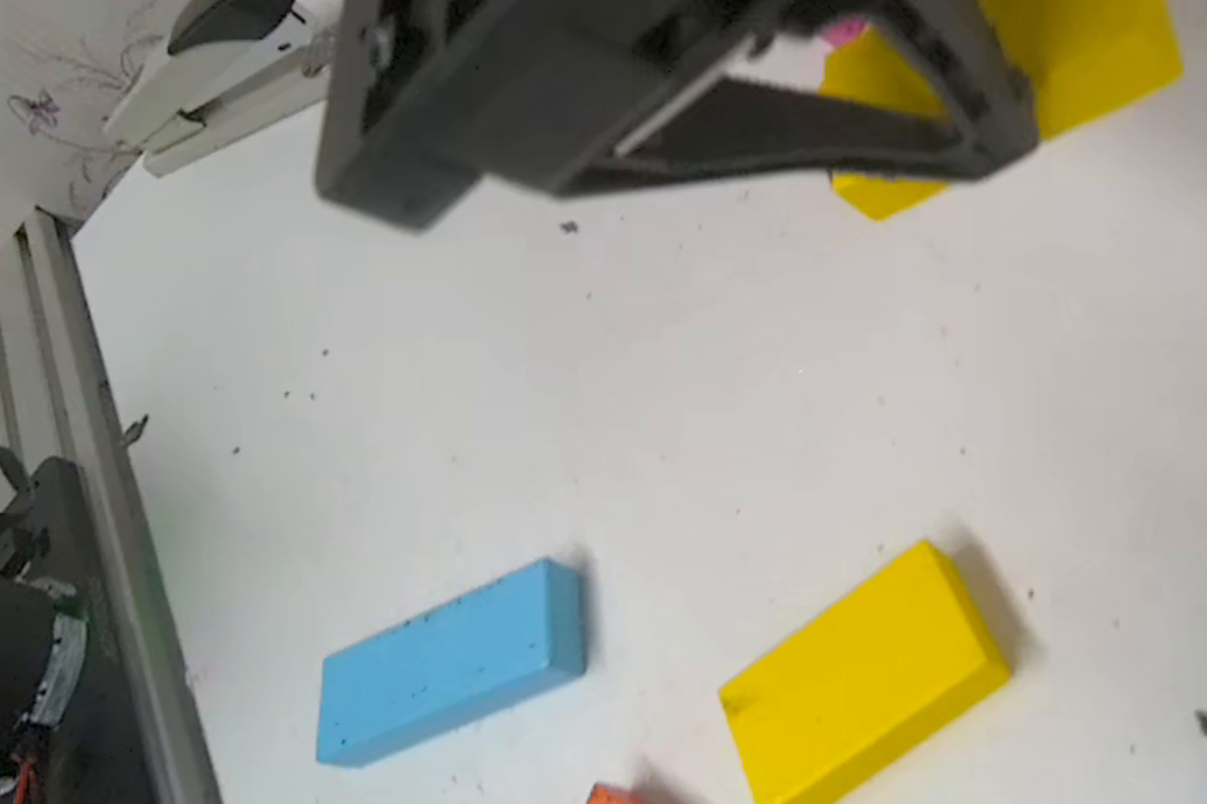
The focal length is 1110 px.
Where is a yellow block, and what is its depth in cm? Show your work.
Location: (895, 663)
Edges: (744, 768), (973, 604)
Size in the image = sqrt((973 - 744)^2 + (768 - 604)^2) = 282 px
Real size: about 6.1 cm
Distance = focal length * real size / size in the image = 1110 * 6.1 / 282 = 24.0 cm
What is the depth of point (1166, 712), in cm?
21.8
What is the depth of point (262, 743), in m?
0.35
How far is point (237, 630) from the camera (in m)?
0.38
